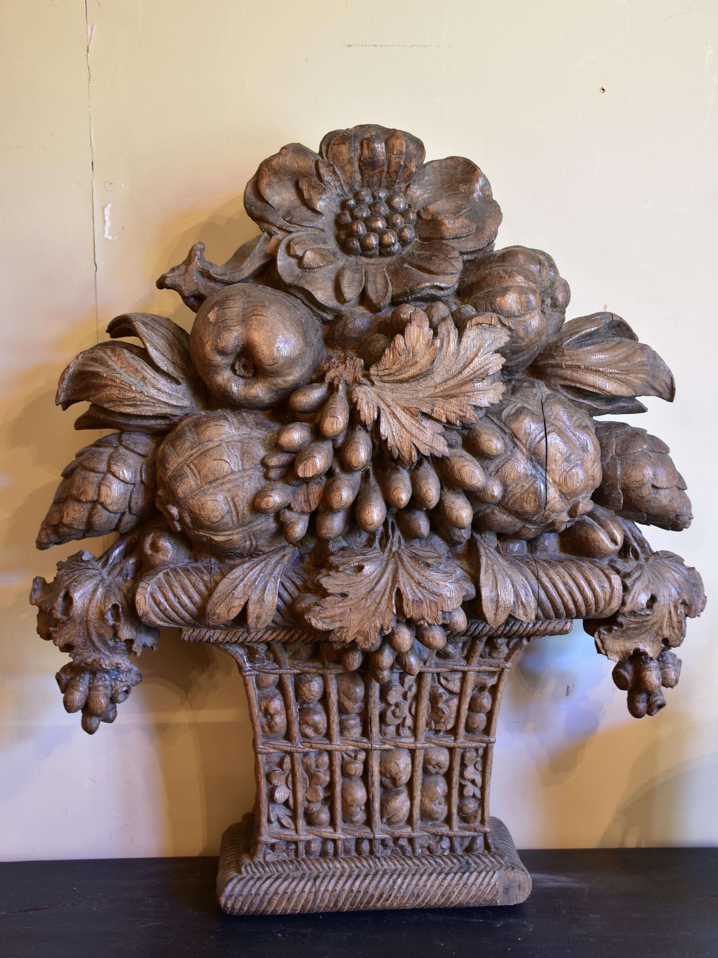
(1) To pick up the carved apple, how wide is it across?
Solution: 0.121 m
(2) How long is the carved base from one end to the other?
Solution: 0.313 m
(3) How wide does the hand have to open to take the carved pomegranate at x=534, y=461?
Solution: 0.119 m
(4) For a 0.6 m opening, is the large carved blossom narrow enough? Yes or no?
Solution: yes
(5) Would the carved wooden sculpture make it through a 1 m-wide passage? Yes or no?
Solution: yes
